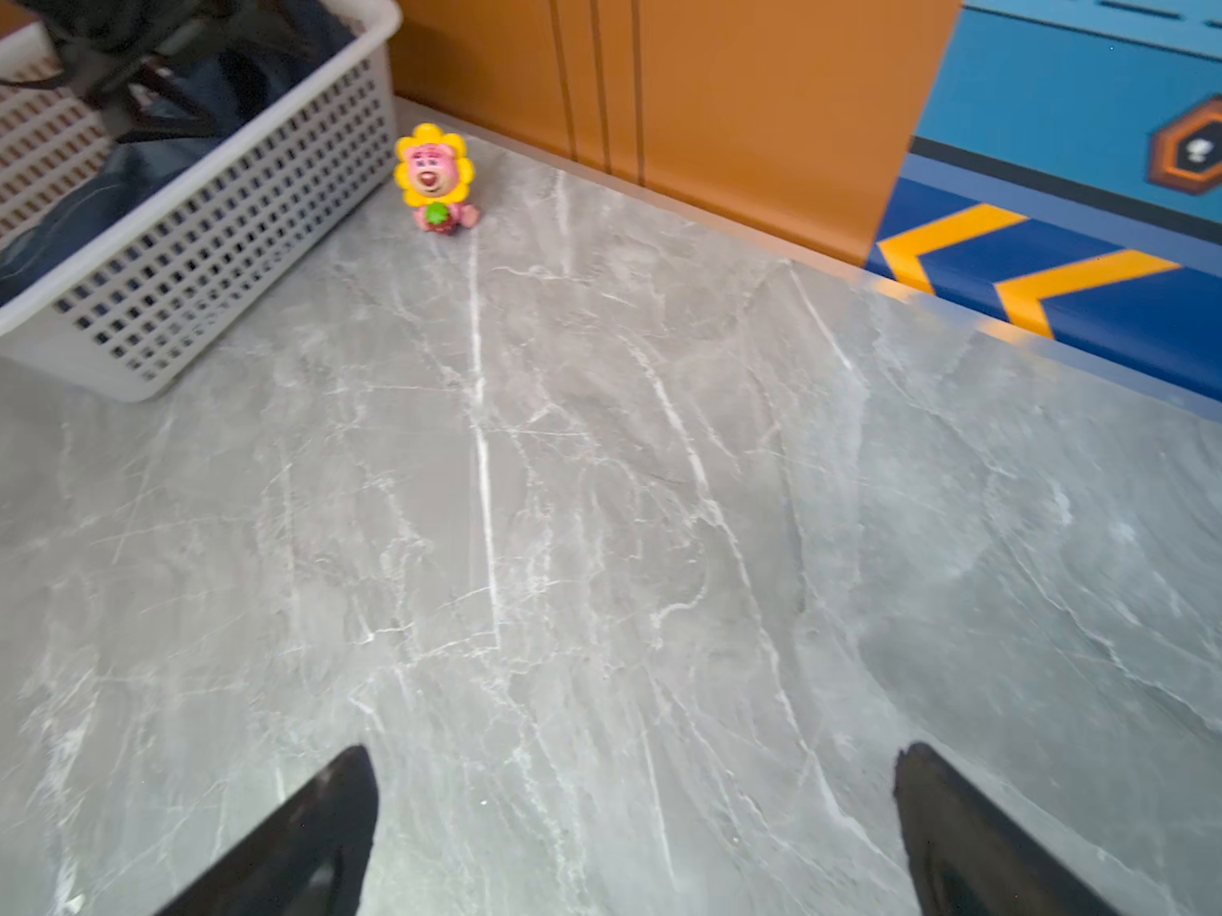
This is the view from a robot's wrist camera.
What's the camera depth reading for the small flower toy?
=> Around 39.6 centimetres.
How far is the white perforated basket from where the picture was taken?
=> Around 32.2 centimetres.
Grasp planning: width of the small flower toy?
=> Around 5.5 centimetres.
Checking: how far is the small flower toy at (437, 171) from the white perforated basket at (117, 325)?
=> Around 21.9 centimetres.
